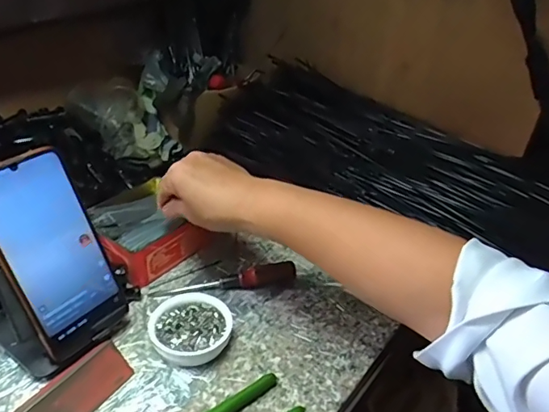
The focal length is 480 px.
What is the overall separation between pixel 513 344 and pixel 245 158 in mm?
479

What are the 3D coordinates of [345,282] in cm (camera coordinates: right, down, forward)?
(6.0, 6.4, 40.2)

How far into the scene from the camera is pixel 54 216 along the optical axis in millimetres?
408

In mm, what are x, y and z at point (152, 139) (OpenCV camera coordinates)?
(-202, -110, 803)

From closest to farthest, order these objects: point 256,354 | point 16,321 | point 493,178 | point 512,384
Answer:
1. point 512,384
2. point 16,321
3. point 256,354
4. point 493,178

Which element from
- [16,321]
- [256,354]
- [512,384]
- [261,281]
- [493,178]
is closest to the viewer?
[512,384]

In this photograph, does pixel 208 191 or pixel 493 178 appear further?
pixel 493 178

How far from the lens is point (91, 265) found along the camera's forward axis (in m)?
0.43

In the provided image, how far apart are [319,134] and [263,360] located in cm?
36.7

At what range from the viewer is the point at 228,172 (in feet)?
1.47

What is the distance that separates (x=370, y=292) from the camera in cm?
38.9

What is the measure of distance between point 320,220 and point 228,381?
164mm

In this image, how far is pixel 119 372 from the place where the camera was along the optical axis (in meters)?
0.41

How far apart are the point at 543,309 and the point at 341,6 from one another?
608mm

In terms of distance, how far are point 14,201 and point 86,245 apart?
6.9 centimetres

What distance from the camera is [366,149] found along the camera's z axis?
0.68 m

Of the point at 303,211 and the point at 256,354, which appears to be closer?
the point at 303,211

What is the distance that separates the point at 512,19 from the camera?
585mm

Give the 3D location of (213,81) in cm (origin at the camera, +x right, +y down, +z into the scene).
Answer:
(-9.8, -20.1, 78.0)

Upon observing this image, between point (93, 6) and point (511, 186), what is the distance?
634 millimetres

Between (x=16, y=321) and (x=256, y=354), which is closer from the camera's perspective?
(x=16, y=321)

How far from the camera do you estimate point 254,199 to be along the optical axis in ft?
1.40

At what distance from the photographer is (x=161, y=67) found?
0.76 meters
